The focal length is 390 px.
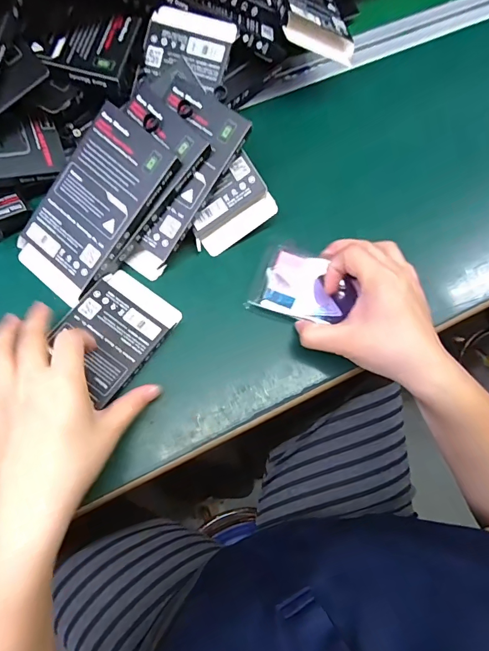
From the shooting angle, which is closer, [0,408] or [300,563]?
[0,408]

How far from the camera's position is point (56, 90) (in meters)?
0.363

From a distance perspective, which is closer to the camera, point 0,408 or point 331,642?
point 331,642

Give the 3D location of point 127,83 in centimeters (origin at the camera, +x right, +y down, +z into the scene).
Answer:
(-10.5, -21.1, 36.8)

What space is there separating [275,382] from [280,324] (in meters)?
0.054

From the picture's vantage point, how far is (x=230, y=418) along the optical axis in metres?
0.326

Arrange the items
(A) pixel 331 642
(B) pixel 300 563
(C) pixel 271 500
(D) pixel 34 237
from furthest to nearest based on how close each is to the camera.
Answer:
(C) pixel 271 500 → (D) pixel 34 237 → (B) pixel 300 563 → (A) pixel 331 642

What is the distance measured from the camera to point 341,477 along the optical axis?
480mm

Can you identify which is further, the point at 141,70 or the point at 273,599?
the point at 141,70

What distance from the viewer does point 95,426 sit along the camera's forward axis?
25.8 centimetres

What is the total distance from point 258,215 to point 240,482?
30.51 inches

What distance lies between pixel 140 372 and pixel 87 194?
0.155 m

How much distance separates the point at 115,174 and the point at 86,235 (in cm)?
5.4

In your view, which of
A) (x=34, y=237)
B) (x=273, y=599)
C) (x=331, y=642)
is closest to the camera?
(x=331, y=642)

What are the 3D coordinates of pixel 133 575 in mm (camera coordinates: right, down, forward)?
(-139, 315, 451)

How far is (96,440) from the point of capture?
255mm

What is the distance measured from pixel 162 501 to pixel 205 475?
12.3 cm

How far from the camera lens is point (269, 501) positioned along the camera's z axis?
1.692 feet

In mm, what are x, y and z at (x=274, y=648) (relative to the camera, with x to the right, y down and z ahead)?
(18, 189, 212)

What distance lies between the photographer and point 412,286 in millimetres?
329

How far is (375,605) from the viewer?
0.217 m

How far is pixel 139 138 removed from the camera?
0.330 m
